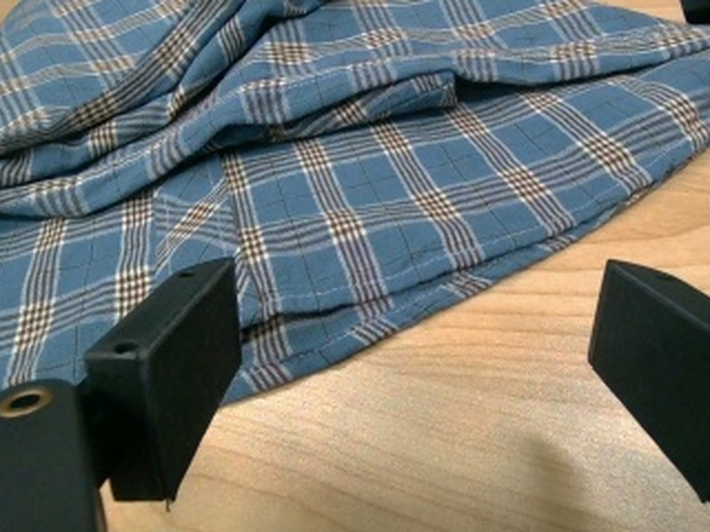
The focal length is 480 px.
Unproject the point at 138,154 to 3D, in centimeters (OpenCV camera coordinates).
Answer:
(-8.6, -4.5, 19.4)

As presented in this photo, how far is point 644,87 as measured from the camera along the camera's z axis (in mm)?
187

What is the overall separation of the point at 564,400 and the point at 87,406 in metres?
0.10

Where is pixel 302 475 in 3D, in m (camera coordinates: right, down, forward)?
(-0.012, 0.050, 0.116)

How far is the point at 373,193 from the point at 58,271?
0.12 meters

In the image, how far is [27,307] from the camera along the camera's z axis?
16.3cm

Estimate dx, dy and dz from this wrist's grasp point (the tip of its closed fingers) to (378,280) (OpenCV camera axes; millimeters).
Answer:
(-5, -2, 36)

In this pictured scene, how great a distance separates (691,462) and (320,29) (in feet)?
0.69

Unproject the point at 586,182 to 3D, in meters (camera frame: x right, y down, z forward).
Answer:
(0.080, -0.029, 0.164)

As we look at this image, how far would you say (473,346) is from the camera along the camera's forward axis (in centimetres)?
13.2

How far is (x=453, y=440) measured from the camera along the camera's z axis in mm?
116

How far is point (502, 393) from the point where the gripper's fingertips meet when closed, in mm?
38

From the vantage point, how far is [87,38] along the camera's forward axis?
236 mm

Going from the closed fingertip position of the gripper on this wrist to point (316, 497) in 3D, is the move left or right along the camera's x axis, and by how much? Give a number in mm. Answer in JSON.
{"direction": "left", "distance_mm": 21}

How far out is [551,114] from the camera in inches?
7.49

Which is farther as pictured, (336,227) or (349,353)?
(336,227)

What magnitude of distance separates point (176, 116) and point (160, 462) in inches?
6.88

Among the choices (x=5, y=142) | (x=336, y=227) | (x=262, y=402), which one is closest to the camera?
(x=262, y=402)

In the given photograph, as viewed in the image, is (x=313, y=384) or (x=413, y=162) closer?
(x=313, y=384)

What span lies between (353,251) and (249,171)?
0.06 metres

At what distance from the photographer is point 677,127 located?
6.67 inches

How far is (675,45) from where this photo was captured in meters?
0.20

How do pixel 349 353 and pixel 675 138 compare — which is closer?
pixel 349 353

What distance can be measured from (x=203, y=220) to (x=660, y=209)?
0.16 m

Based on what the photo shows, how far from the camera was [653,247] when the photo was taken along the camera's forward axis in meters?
0.15

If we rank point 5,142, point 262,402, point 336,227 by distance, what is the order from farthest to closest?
point 5,142 > point 336,227 > point 262,402

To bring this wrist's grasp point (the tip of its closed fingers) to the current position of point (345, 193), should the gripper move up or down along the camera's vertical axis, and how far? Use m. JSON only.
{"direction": "up", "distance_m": 0.033}
